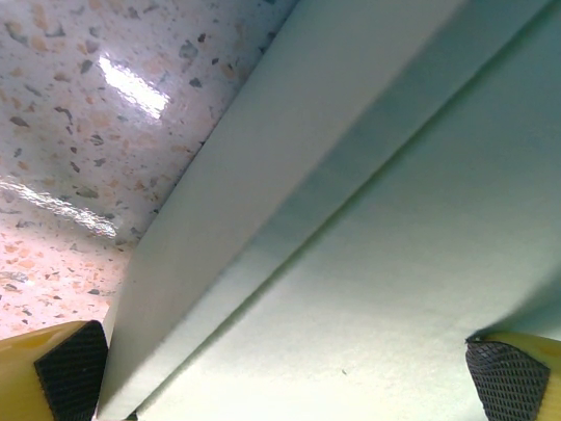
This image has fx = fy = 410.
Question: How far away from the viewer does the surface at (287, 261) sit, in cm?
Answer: 6.4cm.

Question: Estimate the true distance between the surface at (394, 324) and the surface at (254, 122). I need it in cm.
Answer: 5.1cm.

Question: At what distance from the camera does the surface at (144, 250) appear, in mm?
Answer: 99mm.

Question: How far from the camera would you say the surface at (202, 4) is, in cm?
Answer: 6.6cm.

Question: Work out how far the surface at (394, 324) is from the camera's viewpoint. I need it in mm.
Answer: 85mm.

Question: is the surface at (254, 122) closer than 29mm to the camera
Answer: Nope.

